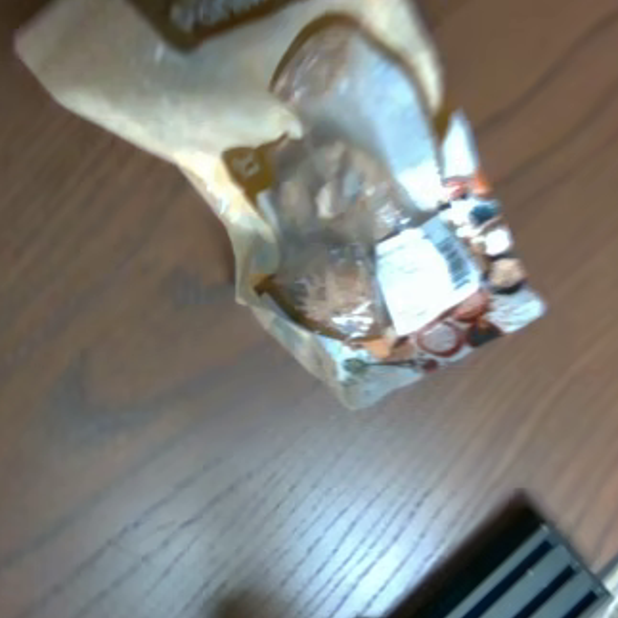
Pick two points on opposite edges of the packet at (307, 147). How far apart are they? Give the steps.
Actual size ≈ 12.3 cm
Edge pixels: (224, 224), (428, 38)
Size in the image = sqrt((428 - 224)^2 + (224 - 38)^2) = 276 px
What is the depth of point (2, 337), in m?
0.268
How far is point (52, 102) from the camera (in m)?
0.258
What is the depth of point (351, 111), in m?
0.258
